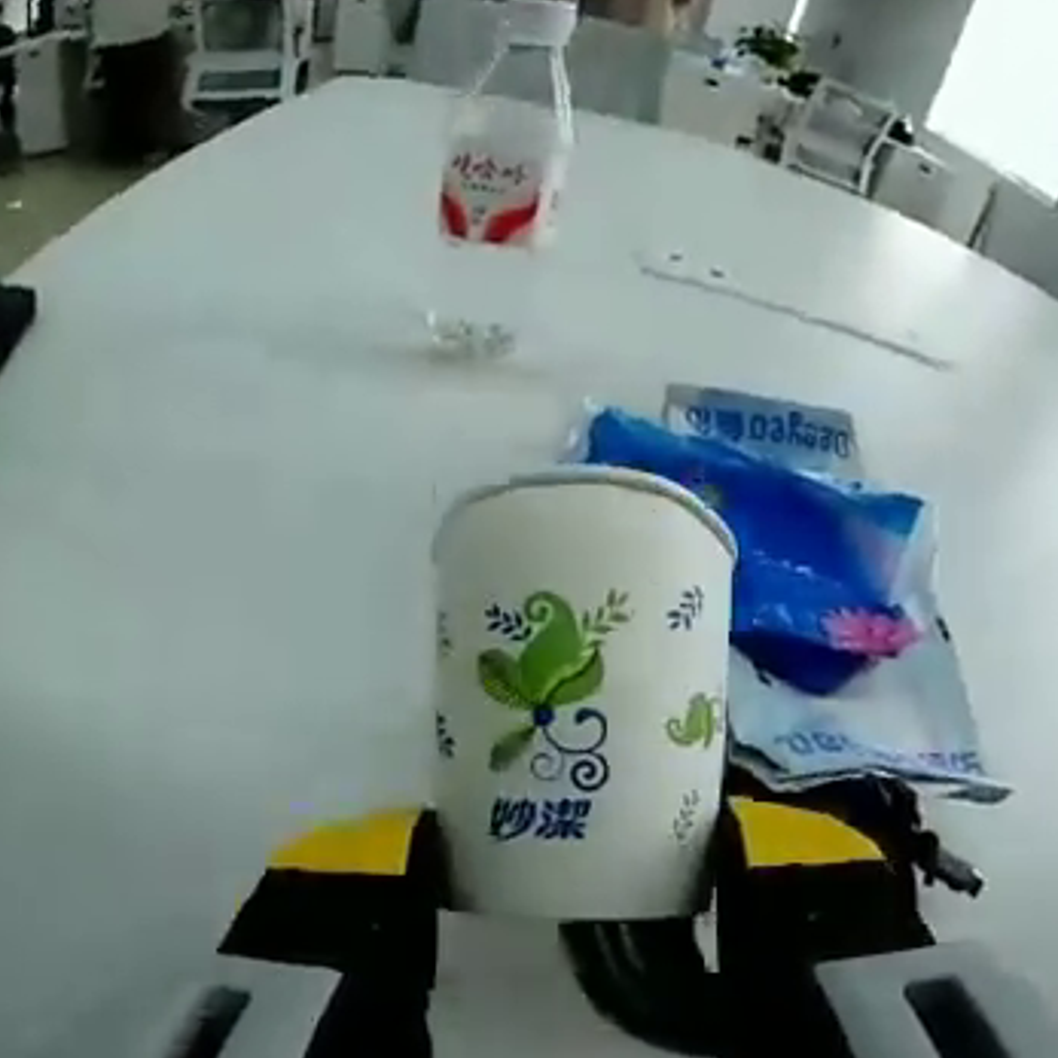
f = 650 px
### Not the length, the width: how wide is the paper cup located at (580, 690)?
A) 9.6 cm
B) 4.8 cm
B

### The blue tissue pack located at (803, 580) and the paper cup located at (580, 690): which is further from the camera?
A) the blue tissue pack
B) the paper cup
A

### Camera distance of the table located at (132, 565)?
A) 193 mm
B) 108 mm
A

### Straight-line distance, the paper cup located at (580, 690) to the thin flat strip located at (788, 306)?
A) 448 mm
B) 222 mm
A

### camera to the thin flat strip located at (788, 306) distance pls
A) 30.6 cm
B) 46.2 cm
B

